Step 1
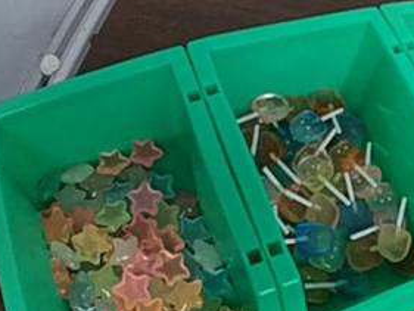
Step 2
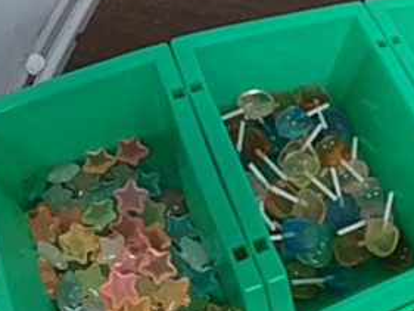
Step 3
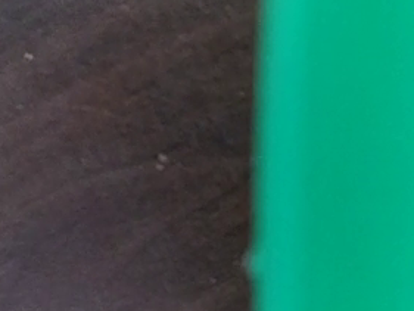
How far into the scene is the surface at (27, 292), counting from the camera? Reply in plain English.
Its depth is about 14.1 cm.
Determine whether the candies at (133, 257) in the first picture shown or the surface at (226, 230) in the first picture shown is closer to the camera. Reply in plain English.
The surface at (226, 230) in the first picture shown is nearer the lens.
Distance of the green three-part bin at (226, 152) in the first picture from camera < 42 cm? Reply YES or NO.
YES
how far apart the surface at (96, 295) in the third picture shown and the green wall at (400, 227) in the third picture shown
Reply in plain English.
About 11.7 cm apart.
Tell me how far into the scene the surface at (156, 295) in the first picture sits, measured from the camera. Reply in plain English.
Its depth is about 27.2 cm.
